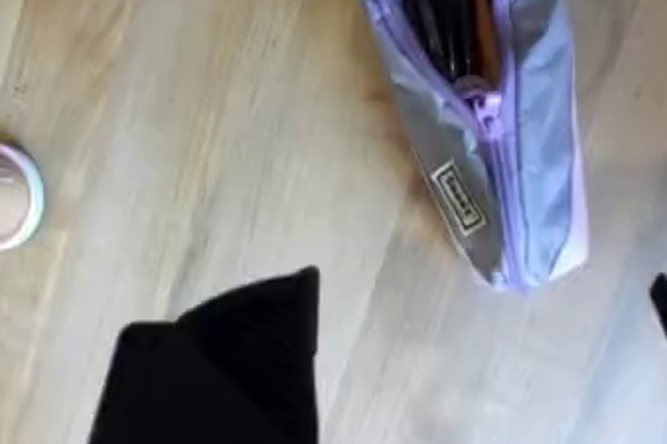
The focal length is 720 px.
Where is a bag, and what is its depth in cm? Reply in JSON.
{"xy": [506, 91], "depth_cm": 35.3}
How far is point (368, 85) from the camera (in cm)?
46.5
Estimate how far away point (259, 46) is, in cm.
48.7
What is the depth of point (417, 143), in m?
0.396
